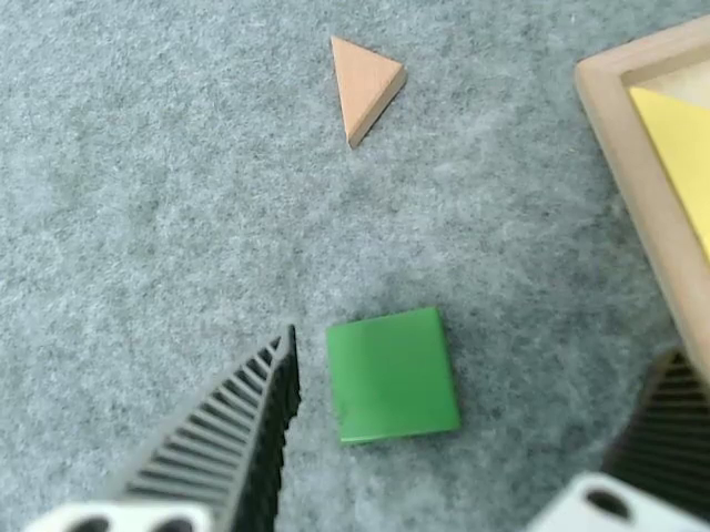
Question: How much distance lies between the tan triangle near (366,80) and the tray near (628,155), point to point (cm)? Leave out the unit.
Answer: 8.9

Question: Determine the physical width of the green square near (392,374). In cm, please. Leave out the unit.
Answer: 3.6

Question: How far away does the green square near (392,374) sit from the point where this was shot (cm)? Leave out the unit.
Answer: 14.5

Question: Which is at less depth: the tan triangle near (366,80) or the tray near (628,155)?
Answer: tray

